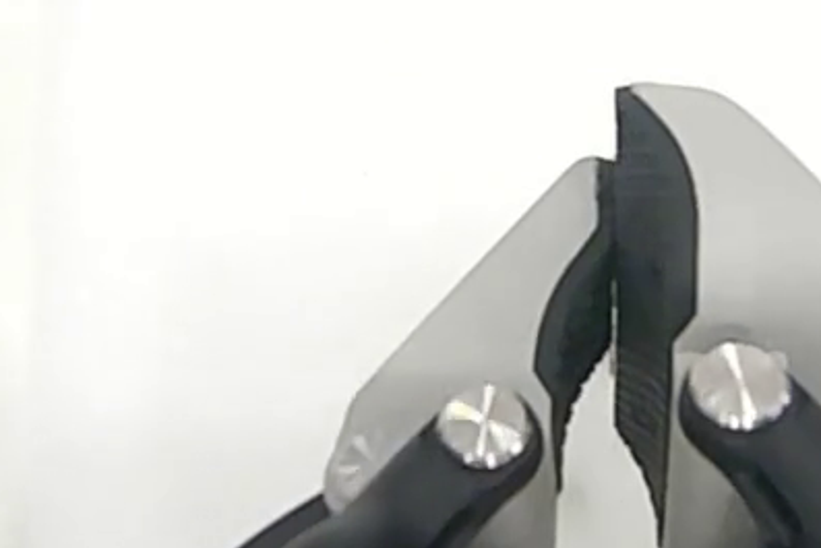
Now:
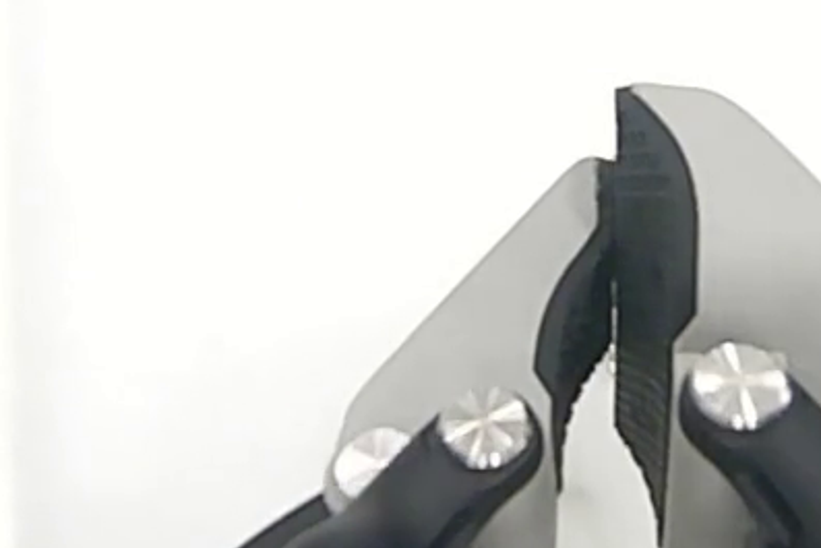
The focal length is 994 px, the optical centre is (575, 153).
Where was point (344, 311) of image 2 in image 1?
[434, 115]
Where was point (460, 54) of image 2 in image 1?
out of view
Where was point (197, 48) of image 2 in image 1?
out of view
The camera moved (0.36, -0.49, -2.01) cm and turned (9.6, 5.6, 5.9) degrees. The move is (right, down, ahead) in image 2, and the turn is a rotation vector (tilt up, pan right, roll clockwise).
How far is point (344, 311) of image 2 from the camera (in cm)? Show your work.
In image 1: (434, 115)
Lens distortion: small
Corrected for the turn = (434, 115) rotated by (-9.6, -5.6, -5.9) degrees = (337, 303)
Parallax in y = 303 - 311 = -8 px, too small to triangulate
Depth ~ 20.6 cm
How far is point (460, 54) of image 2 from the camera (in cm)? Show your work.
In image 1: out of view, so can't triangulate
Depth ~ 24.4 cm
